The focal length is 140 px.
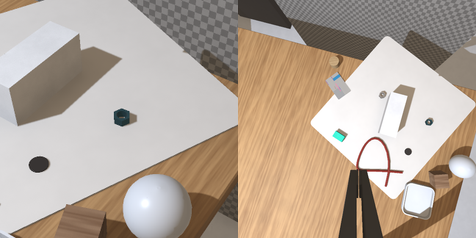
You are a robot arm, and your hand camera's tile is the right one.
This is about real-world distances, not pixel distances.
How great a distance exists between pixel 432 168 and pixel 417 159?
0.056m

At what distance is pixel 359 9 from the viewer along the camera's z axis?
724 mm

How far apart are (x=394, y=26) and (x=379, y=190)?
31.62 inches

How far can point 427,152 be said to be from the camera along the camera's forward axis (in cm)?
46.0

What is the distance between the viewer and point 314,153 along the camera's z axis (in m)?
0.490

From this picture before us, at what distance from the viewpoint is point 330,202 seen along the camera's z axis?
472mm

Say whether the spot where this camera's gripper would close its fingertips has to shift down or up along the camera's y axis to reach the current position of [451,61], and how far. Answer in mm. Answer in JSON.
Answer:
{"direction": "up", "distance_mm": 572}

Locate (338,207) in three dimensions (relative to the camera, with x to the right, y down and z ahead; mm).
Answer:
(-60, 294, 469)

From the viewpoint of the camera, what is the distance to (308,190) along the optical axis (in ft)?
1.578

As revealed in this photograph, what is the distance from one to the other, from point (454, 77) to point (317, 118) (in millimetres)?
1313

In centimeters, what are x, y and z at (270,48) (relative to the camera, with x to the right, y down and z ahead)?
(-32.7, -26.8, 53.3)

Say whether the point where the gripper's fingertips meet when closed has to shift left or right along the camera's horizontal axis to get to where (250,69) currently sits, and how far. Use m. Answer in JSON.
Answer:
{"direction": "left", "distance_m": 0.406}

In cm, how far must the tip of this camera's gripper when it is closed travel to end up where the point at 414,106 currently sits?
39.6

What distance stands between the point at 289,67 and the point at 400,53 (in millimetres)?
406

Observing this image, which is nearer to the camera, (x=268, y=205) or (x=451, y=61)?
(x=268, y=205)

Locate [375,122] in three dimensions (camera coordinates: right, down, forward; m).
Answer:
(0.064, 0.012, 0.480)

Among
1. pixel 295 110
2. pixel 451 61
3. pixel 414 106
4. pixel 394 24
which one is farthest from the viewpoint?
pixel 451 61

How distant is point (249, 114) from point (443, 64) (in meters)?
1.483

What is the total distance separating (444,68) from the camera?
127.1 cm

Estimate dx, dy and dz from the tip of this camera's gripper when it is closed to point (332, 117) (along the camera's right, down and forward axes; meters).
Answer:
(-0.087, -0.062, 0.351)

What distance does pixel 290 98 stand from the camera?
512 mm

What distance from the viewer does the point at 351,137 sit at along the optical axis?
0.482 meters

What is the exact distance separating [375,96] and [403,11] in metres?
0.481

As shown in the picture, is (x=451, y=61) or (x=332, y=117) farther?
(x=451, y=61)

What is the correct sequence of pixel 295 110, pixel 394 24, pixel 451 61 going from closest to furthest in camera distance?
pixel 295 110
pixel 394 24
pixel 451 61

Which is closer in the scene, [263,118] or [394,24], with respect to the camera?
[263,118]

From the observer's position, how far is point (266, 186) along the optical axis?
0.493 meters
